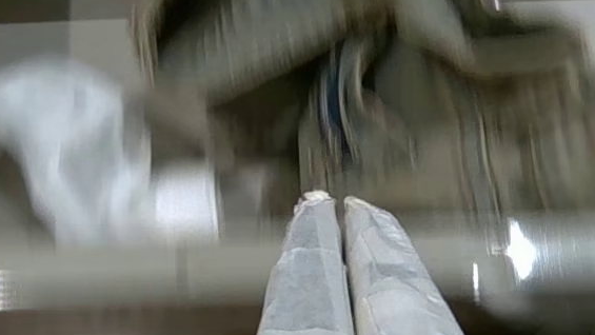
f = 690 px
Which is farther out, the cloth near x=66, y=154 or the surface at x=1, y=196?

surface at x=1, y=196

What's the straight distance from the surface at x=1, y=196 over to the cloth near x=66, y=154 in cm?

11.2

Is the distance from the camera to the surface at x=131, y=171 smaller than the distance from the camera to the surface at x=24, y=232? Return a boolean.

true

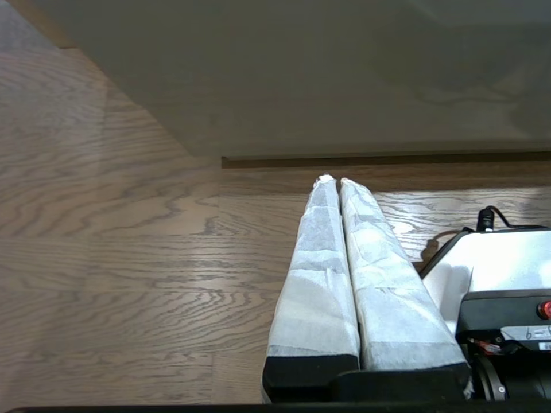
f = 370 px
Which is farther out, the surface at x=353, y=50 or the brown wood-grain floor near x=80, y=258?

brown wood-grain floor near x=80, y=258

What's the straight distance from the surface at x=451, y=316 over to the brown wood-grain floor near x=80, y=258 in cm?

81.4

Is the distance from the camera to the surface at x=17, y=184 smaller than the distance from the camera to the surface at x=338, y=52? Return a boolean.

false

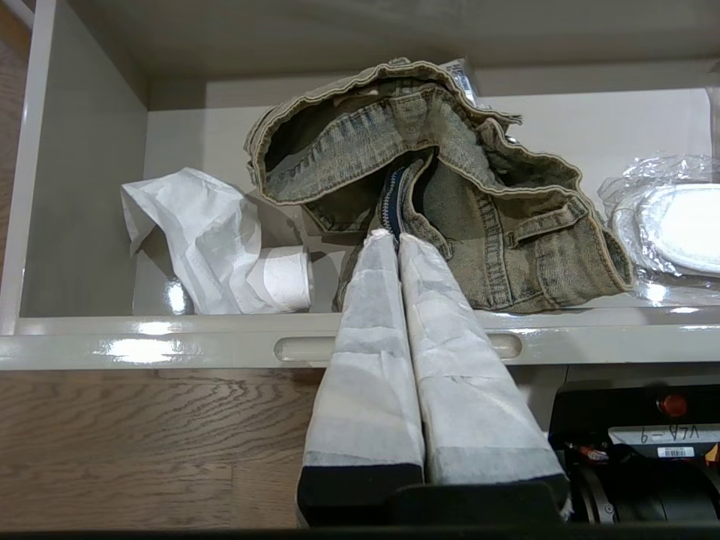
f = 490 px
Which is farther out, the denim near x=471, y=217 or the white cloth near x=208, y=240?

white cloth

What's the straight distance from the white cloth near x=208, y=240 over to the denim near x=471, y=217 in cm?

21.3

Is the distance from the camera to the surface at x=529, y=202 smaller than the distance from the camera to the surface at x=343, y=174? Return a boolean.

true

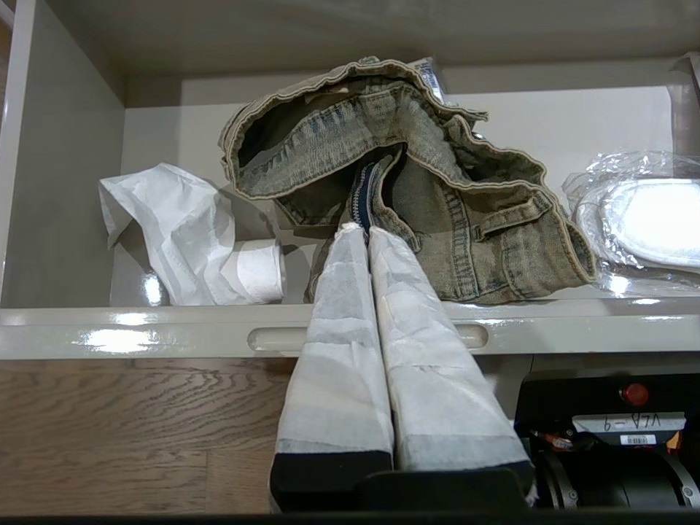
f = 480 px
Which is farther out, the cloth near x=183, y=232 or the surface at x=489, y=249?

cloth near x=183, y=232

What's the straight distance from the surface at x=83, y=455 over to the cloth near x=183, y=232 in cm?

60.2

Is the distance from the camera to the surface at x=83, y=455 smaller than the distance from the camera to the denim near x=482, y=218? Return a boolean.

false

